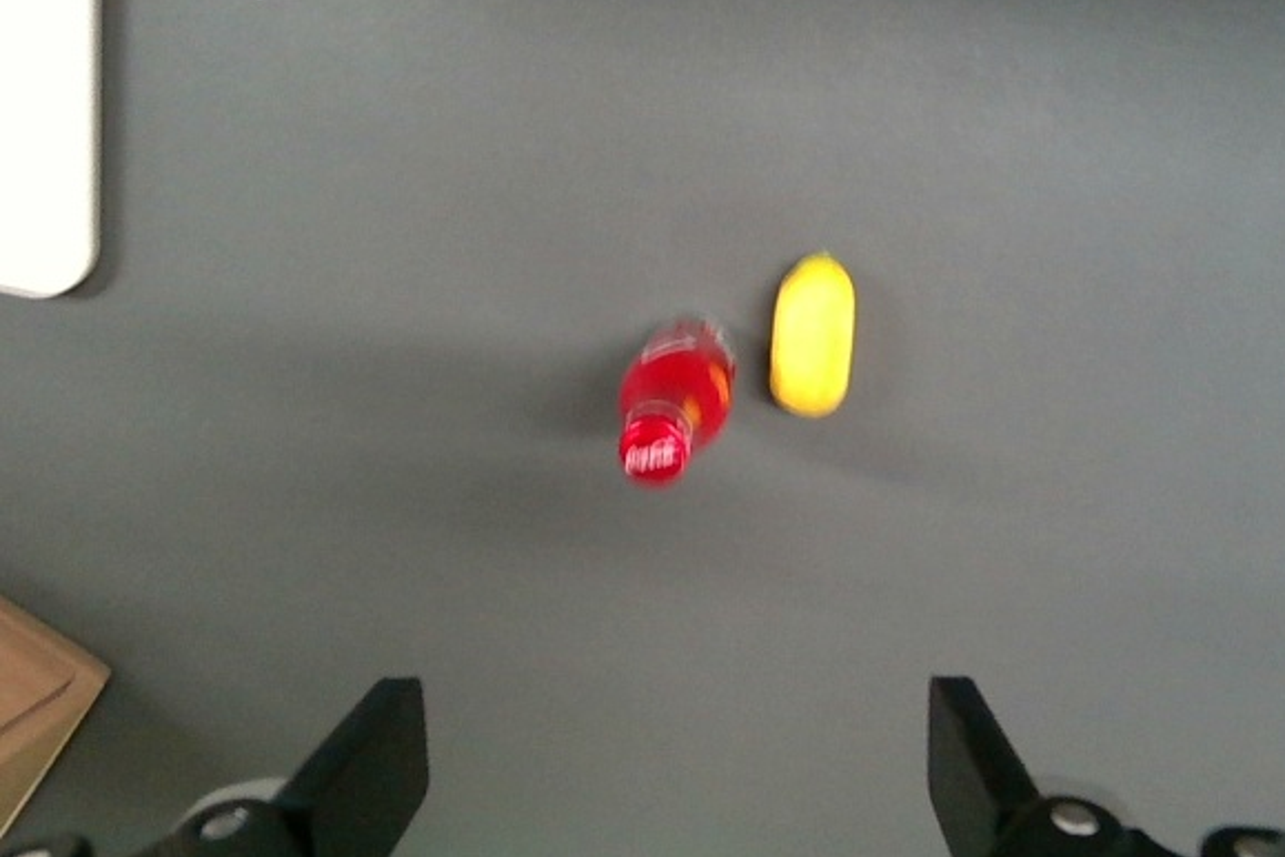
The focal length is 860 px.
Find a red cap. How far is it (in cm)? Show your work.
Position in the image: (653, 438)
Opposite edges: (654, 414), (654, 485)
Size in the image = 485 − 414 = 71 px
Real size ≈ 2.7 cm
Depth = focal length × real size ÷ size in the image = 860 × 2.7 ÷ 71 = 32.7 cm
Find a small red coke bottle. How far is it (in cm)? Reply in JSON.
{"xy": [678, 387], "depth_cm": 36.1}
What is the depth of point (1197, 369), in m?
0.493
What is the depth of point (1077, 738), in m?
0.555
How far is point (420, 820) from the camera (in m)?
0.587
